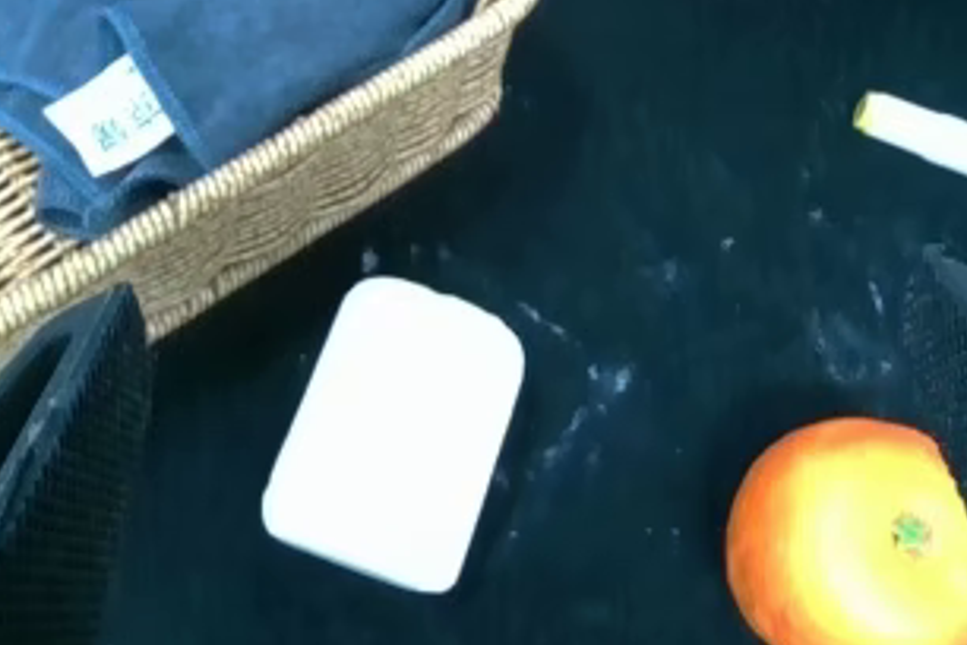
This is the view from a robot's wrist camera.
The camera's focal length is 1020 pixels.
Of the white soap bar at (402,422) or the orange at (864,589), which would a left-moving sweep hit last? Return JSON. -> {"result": "the white soap bar"}
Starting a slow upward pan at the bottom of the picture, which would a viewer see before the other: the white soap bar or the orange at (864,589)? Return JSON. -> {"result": "the orange"}
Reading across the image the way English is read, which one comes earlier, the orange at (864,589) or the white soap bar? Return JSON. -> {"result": "the white soap bar"}
